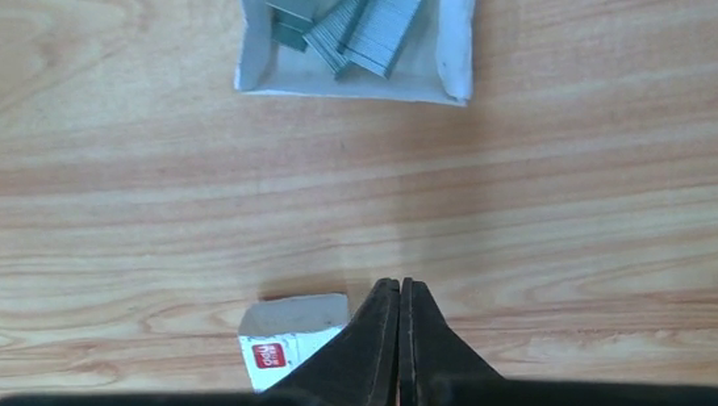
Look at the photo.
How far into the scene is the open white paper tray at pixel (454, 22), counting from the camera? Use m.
0.122 metres
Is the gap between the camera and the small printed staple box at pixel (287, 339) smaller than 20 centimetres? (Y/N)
Y
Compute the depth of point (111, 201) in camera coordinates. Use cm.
16.7 centimetres
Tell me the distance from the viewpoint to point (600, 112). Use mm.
137 millimetres
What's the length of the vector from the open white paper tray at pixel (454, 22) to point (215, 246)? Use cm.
9.4 centimetres
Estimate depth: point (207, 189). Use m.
0.162 metres
